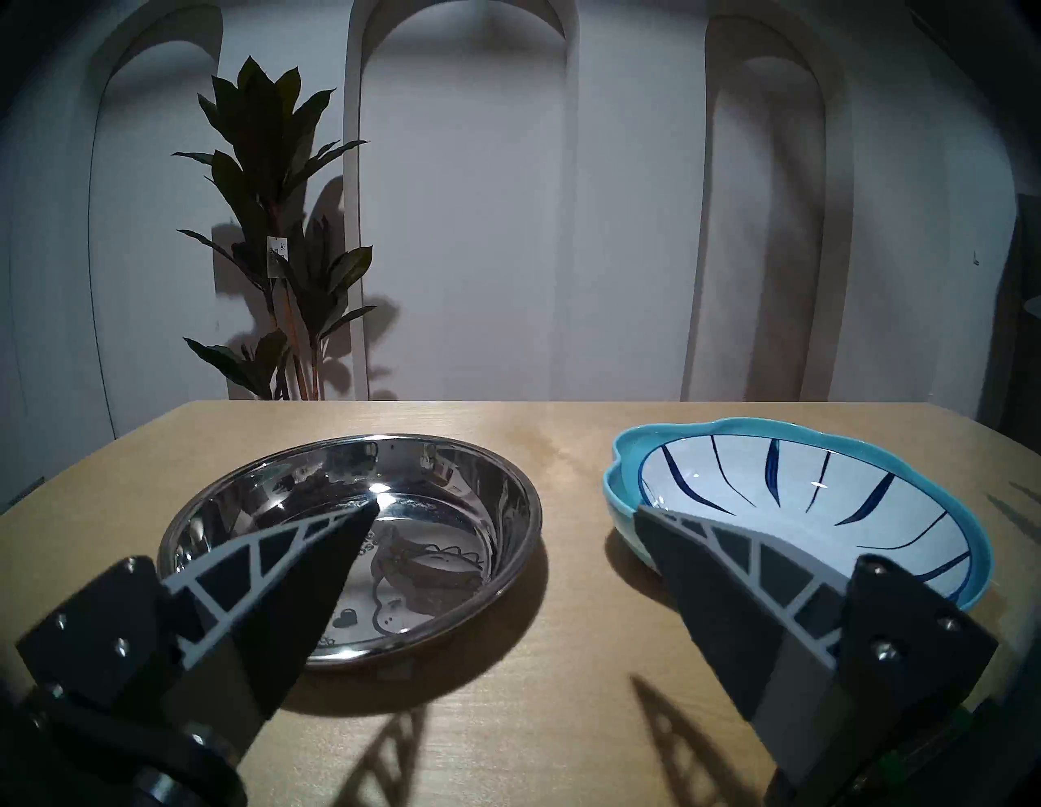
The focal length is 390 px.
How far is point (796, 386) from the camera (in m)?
1.878
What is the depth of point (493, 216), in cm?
152.0
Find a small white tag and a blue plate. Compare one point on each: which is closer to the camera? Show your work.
Small white tag: pixel (276, 245), depth ≈ 114.3 cm
Blue plate: pixel (833, 494), depth ≈ 25.3 cm
Compare the depths: 25.3 < 114.3
Closer: blue plate
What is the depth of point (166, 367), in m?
1.516
